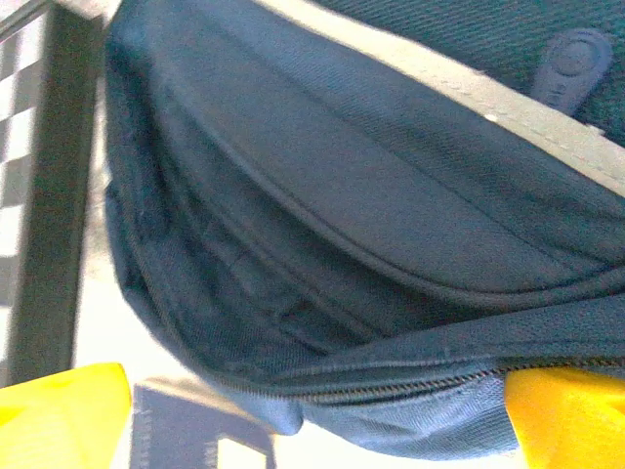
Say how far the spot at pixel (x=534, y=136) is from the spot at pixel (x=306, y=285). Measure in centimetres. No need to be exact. Somewhere around 8 centimetres.
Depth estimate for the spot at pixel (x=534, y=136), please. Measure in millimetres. 95 millimetres or so.
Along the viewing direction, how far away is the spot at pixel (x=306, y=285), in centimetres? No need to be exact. Maybe 14 centimetres.
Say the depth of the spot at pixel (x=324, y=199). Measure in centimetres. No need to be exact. Approximately 13 centimetres.
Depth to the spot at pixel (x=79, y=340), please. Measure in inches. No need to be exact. Its depth is about 12 inches.
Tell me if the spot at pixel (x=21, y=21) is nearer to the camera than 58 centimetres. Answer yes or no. Yes
